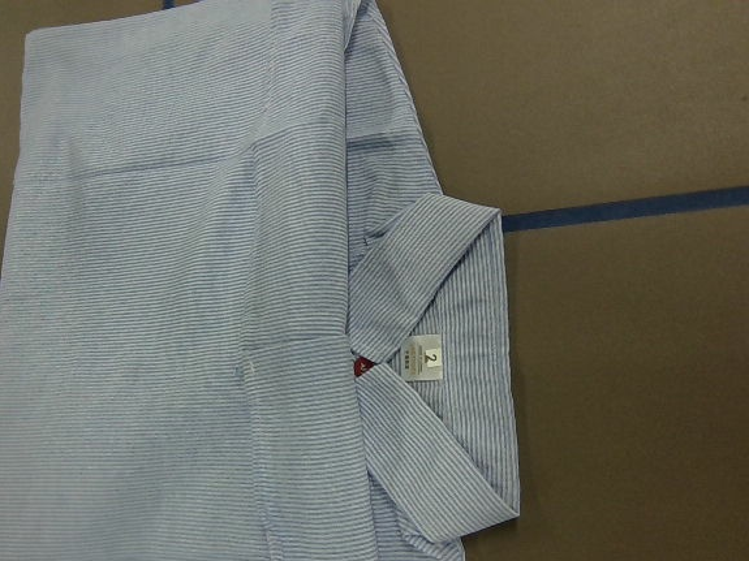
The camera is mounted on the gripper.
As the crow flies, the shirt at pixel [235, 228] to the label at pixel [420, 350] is 149 mm.
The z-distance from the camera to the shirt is 398 mm.
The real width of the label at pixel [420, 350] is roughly 23 mm.
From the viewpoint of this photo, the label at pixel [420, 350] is 342 mm away.
